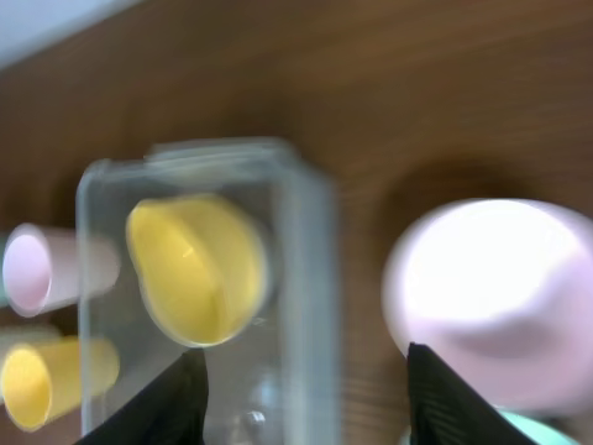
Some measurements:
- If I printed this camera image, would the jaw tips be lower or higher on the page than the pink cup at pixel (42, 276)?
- lower
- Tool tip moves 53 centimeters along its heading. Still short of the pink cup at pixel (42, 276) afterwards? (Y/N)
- N
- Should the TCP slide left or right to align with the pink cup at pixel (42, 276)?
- left
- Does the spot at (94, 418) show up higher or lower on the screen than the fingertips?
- lower
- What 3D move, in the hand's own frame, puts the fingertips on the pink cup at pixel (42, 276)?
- left: 25.6 centimeters, down: 14.3 centimeters, forward: 26.4 centimeters
